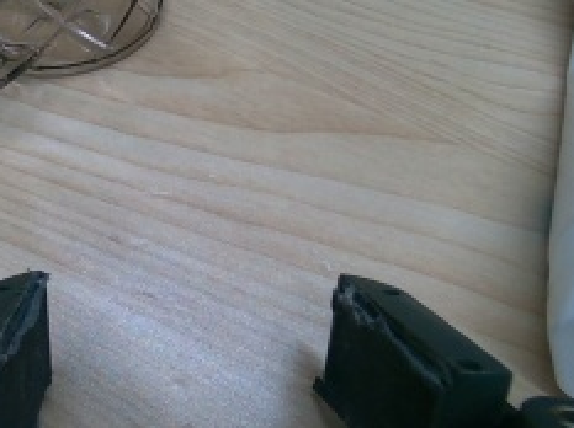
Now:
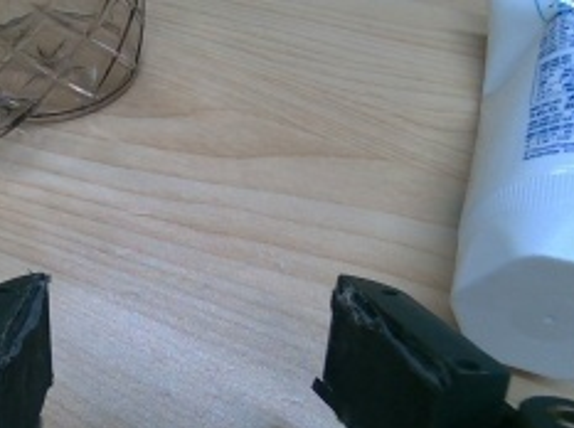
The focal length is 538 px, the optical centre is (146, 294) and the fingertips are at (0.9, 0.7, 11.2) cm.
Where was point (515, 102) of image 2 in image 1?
out of view
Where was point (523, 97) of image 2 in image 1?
out of view
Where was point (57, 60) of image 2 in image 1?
[65, 2]
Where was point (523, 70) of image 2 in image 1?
out of view
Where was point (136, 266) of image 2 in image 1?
[153, 261]
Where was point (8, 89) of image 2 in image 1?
[5, 33]
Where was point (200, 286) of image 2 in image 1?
[230, 289]
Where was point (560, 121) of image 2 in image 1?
out of view
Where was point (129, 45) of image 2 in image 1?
out of view
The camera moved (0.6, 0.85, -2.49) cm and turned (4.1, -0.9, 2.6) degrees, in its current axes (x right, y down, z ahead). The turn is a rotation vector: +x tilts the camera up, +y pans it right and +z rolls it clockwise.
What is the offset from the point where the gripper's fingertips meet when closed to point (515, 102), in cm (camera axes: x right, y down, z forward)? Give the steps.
In image 1: out of view, so can't triangulate
Depth ≈ 13.9 cm
Right of the camera ≈ 9.6 cm
Down from the camera ≈ -5.1 cm
Offset = (right, down, depth) - fingertips = (9.6, -5.1, 13.9) - (0.9, 0.7, 11.2) = (8.7, -5.8, 2.7) cm
Would closing now pinch that exact spot? no
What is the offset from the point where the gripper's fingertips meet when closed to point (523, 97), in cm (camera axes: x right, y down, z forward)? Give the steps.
In image 1: out of view, so can't triangulate
Depth ≈ 13.7 cm
Right of the camera = (x - centre x) × depth / focal length = (523 - 146) × 13.7 / 538 = 9.6 cm
Down from the camera = (y - centre y) × depth / focal length = (97 - 294) × 13.7 / 538 = -5.0 cm
Offset = (right, down, depth) - fingertips = (9.6, -5.0, 13.7) - (0.9, 0.7, 11.2) = (8.7, -5.7, 2.5) cm
Would closing now pinch that exact spot? no
